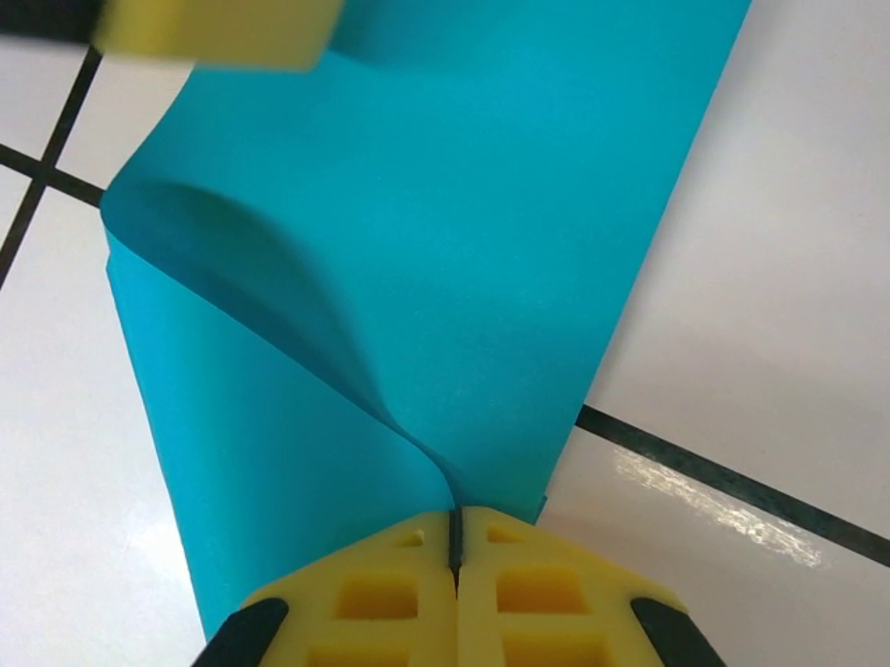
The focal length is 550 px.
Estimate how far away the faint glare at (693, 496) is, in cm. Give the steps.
True span ≈ 3.5 cm
Endpoints: (616, 461), (820, 556)
Apparent span = √((820 − 616)² + (556 − 461)²) = 225 px
Distance = focal length × true span / apparent span = 550 × 3.5 / 225 = 8.6 cm
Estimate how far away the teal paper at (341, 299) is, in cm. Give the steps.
True span ≈ 9.9 cm
Endpoints: (133, 356), (661, 213)
Apparent span = √((661 − 133)² + (356 − 213)²) = 547 px
Distance = focal length × true span / apparent span = 550 × 9.9 / 547 = 10.0 cm
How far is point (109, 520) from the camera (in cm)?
10.6
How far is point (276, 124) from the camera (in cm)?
10.0
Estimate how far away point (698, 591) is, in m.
0.090
